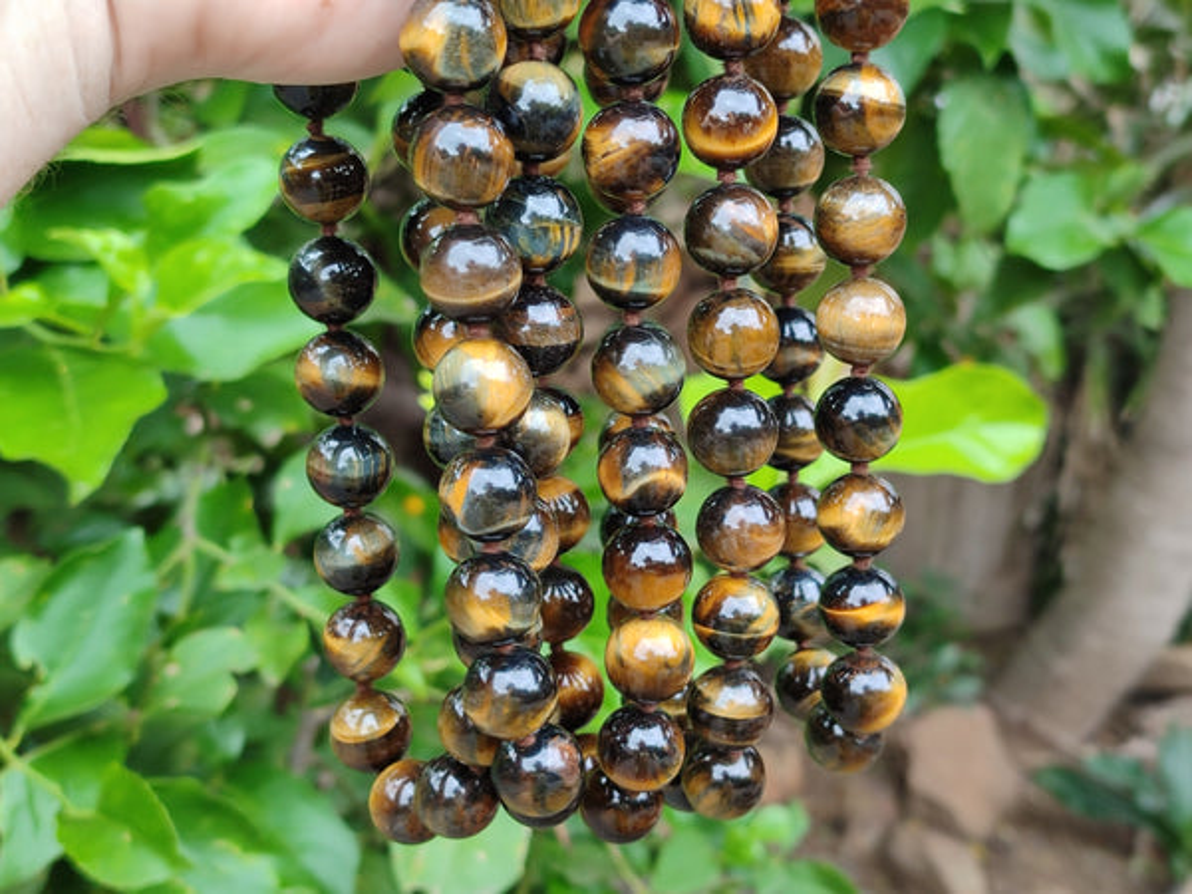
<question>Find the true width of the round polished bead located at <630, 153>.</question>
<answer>1.0 centimeters.</answer>
